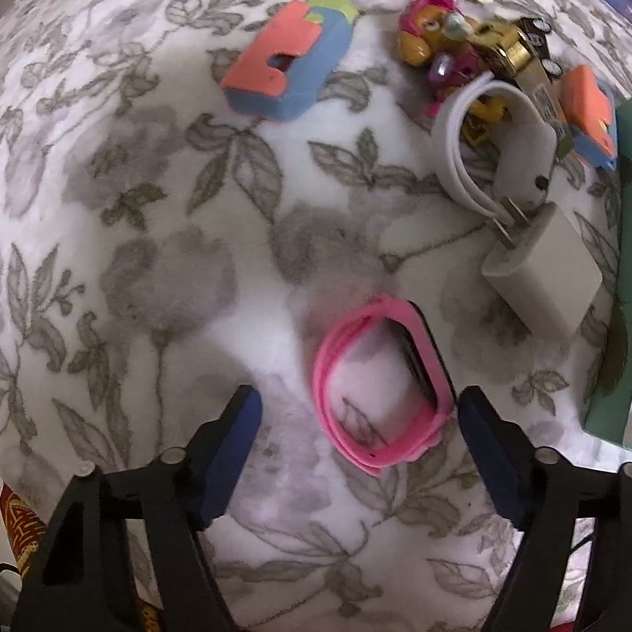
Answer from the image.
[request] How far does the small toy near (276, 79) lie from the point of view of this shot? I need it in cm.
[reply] Approx. 10.6 cm
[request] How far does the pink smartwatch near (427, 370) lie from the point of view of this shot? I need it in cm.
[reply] Approx. 11.1 cm
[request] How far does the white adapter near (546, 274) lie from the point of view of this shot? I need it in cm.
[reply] Approx. 10.6 cm
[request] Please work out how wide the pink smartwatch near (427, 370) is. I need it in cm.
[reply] Approx. 4.9 cm
